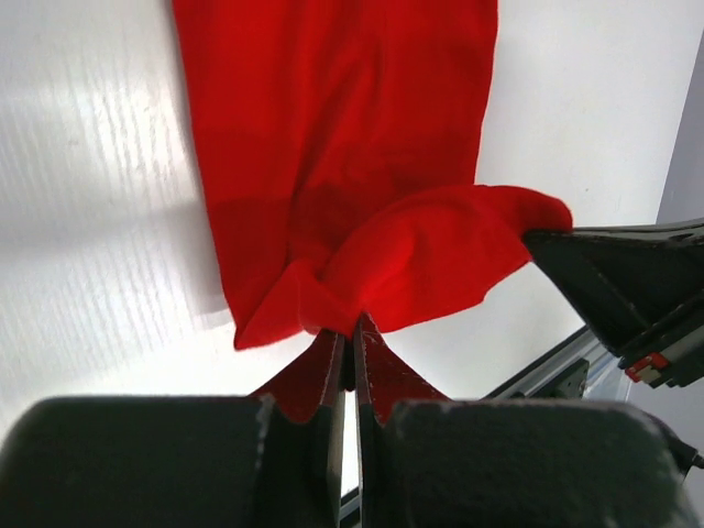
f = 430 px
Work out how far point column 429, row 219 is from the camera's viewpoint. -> 20.8 centimeters
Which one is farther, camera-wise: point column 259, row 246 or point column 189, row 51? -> point column 259, row 246
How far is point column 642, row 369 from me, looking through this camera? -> 20.4 centimeters
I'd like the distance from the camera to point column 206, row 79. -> 17.5 centimeters
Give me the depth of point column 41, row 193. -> 16.0 centimeters
